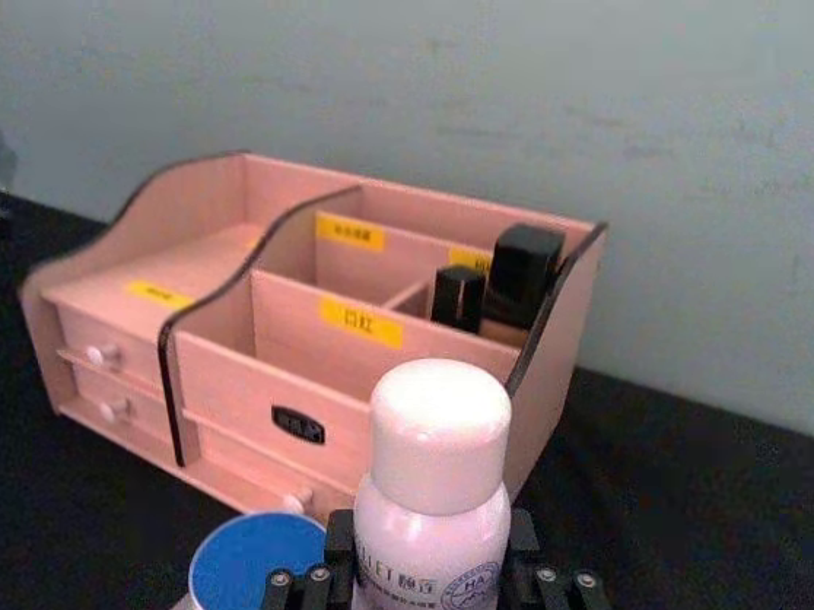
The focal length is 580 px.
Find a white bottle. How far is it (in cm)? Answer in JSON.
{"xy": [432, 502], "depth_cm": 13.0}
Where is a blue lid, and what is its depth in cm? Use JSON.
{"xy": [251, 546], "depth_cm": 21.8}
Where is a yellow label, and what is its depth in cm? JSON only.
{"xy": [339, 314], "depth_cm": 29.8}
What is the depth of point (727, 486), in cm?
34.2
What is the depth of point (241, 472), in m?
0.313
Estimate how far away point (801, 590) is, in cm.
28.0
